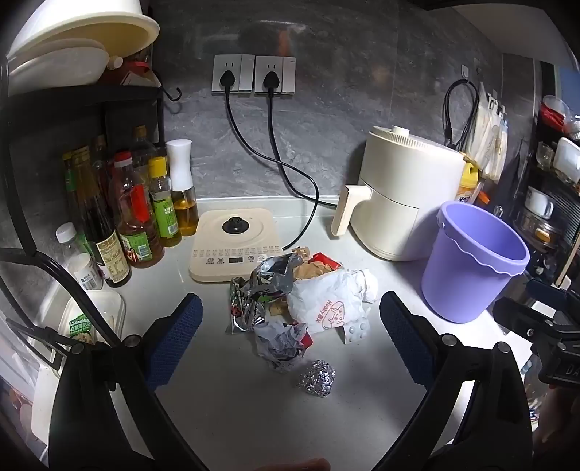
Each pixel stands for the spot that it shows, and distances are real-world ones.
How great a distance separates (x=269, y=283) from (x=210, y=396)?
0.163 metres

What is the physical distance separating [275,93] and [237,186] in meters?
0.236

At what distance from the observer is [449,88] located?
44.2 centimetres

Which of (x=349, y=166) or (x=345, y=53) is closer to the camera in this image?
(x=345, y=53)

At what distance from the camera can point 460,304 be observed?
0.277 metres

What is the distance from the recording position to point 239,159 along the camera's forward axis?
0.485 metres

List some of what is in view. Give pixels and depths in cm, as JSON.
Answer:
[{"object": "foil ball", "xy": [316, 378], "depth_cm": 20.8}, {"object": "white paper bag", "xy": [329, 303], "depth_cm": 29.3}, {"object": "cream induction cooker", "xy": [234, 248], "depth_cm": 40.7}, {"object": "empty purple bucket", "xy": [473, 261], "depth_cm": 23.6}, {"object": "white blister pack", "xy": [354, 332], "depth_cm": 28.4}, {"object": "white air fryer", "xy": [403, 195], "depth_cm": 36.7}]

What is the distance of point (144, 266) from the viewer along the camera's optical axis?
367 millimetres

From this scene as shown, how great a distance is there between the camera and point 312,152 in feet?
1.678

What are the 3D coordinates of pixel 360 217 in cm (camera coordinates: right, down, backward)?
(15.8, -4.0, -48.4)

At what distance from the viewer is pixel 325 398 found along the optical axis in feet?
0.709

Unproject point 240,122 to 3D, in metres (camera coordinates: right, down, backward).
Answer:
(-0.109, -0.246, -0.436)

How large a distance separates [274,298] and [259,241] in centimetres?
18.7

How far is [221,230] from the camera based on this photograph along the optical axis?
45.2 cm

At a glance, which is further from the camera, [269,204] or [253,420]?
[269,204]

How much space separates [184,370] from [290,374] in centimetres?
13.6

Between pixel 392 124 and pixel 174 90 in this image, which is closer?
pixel 174 90

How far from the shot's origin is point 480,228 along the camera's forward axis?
336mm
